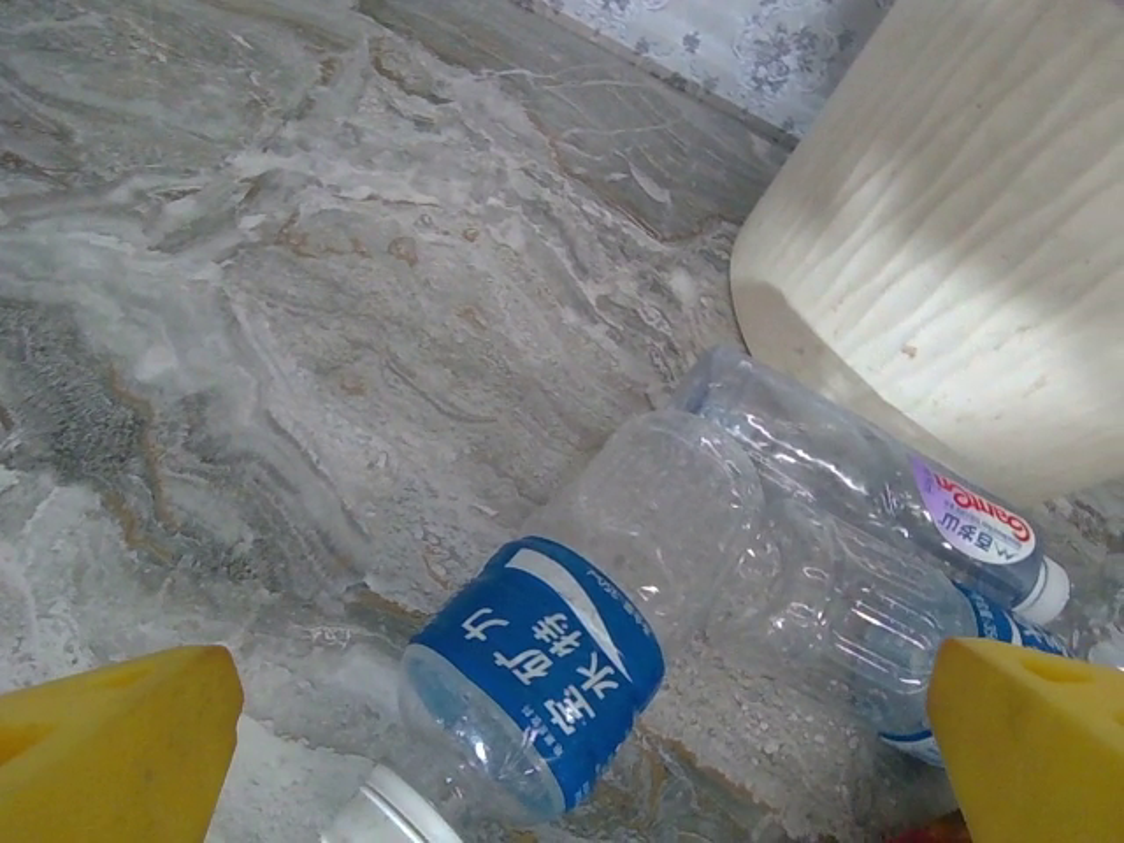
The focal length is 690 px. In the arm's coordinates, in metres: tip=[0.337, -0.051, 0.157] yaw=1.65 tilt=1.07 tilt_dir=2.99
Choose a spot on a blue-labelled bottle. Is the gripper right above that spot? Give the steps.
Blue-labelled bottle: at (533, 675)
Spot straight below the gripper: (424, 765)
Offset right in the picture ≈ 0.020 m
Offset up in the picture ≈ 0.019 m
Picture right, in the arm's axes = (cos(yaw), sin(yaw)) = (cos(1.65), sin(1.65)) = (-0.079, 0.997)
Picture up, in the arm's axes = (-sin(yaw), cos(yaw)) = (-0.997, -0.079)
Move = offset right × picture right + offset up × picture up = 0.020 × (-0.079, 0.997) + 0.019 × (-0.997, -0.079) = (-0.021, 0.018) m
Goal = tip + move = (0.337, -0.051) + (-0.021, 0.018) = (0.316, -0.033) m
Distance to move = √((-0.021)² + 0.018²) = 0.028 m
Lined up (within 0.02 m)? 0.028 ≥ 0.02, so no
